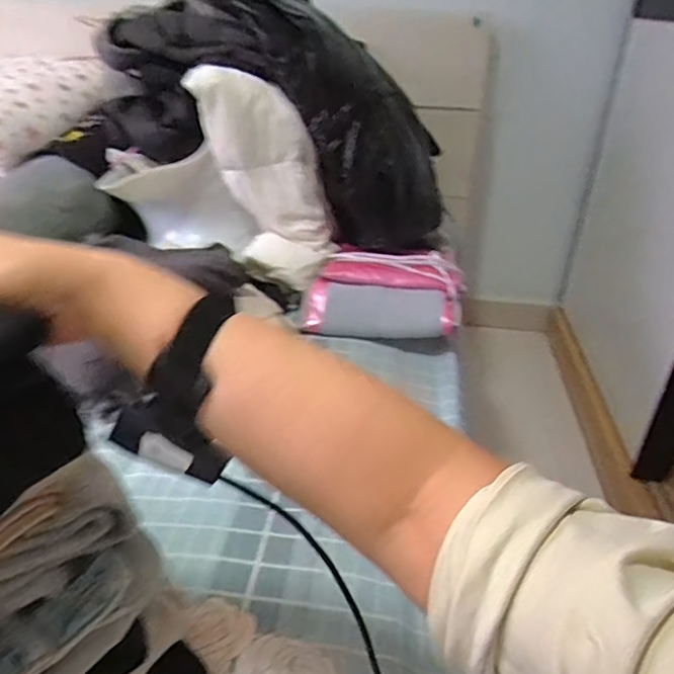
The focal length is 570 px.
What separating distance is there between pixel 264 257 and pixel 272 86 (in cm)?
28.8

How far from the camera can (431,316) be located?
90.7cm

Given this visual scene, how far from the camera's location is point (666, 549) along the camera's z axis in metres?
0.220

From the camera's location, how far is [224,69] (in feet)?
2.996

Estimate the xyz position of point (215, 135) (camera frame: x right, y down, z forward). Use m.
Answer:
(-0.207, -0.342, 0.966)

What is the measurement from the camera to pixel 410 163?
3.467 ft

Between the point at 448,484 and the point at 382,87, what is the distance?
3.072 feet

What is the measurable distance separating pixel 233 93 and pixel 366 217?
0.306 m

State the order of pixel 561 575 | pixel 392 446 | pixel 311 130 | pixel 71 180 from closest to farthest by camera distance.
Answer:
pixel 561 575, pixel 392 446, pixel 311 130, pixel 71 180

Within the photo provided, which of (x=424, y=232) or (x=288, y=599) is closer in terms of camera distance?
(x=288, y=599)

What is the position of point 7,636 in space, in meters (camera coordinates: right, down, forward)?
(-0.196, 0.178, 0.340)

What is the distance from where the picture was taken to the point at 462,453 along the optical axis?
0.281 m

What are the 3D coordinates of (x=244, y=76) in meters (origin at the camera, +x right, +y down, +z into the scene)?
(-0.149, -0.420, 0.920)

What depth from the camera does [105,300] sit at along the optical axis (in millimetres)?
318

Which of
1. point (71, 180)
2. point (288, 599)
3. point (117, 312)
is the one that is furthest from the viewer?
point (71, 180)

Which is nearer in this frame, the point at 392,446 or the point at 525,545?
the point at 525,545

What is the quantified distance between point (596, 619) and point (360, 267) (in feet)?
2.721

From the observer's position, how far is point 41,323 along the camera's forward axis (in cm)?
31.9

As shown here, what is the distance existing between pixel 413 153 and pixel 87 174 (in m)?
0.632

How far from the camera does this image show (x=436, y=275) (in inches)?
38.69

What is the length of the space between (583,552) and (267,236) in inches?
34.27

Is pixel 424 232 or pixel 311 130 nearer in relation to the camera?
pixel 311 130

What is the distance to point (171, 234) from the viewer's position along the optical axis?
1.098 meters
